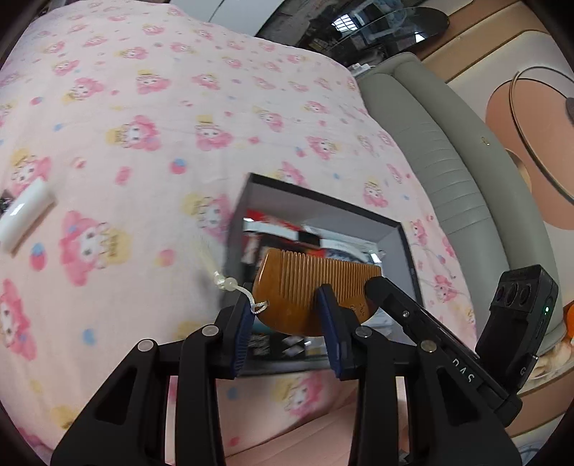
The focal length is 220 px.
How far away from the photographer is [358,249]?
392 millimetres

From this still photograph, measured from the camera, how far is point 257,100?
52.1 cm

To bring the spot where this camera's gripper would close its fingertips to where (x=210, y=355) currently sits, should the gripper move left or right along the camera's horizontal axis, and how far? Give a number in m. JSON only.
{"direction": "left", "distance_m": 0.026}

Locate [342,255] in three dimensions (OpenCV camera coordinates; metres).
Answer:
(0.096, 0.036, 0.363)

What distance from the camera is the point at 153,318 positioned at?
201 mm

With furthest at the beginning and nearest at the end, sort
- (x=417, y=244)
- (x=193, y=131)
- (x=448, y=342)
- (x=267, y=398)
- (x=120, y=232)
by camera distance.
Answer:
(x=417, y=244), (x=193, y=131), (x=267, y=398), (x=120, y=232), (x=448, y=342)

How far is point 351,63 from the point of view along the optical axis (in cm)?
146.5

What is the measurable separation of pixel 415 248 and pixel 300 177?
37.4 cm

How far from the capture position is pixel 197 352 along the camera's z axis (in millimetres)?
63

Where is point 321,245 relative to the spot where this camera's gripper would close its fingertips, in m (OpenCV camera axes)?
(0.057, -0.017, 0.209)

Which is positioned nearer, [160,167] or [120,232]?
[120,232]

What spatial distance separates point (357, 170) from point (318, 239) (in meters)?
0.307

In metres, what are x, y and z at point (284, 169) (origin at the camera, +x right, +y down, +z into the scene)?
(-0.001, -0.137, 0.456)

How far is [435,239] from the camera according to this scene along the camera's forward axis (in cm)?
56.7

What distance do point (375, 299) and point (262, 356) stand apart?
0.158 metres

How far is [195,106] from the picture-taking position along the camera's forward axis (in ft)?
1.230

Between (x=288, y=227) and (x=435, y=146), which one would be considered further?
(x=435, y=146)

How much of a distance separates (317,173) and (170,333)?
1.422ft

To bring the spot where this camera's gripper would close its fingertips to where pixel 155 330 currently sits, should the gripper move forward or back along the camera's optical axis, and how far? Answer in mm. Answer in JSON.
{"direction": "forward", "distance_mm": 65}

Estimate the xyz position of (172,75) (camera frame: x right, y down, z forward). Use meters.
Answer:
(-0.259, -0.364, 0.359)

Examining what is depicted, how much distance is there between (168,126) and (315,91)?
0.610m

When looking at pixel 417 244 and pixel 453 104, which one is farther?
pixel 453 104

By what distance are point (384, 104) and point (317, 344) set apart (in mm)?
1063

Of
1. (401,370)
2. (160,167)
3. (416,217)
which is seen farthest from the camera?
(416,217)

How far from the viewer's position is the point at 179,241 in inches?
10.31

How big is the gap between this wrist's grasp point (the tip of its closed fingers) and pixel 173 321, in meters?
0.165

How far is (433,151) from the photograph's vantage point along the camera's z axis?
666 mm
